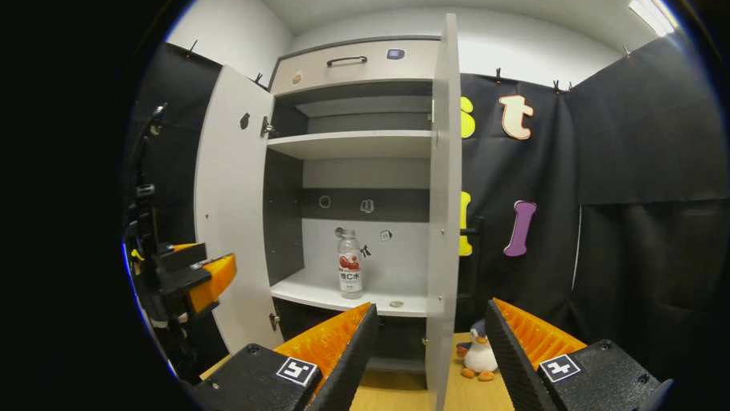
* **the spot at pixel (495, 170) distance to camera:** 0.952 metres
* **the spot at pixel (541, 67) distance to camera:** 0.941 metres
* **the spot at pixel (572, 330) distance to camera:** 0.835 metres
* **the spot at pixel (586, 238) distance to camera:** 0.852 metres
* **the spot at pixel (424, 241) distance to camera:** 0.754 metres
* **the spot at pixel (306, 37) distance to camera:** 1.639 metres
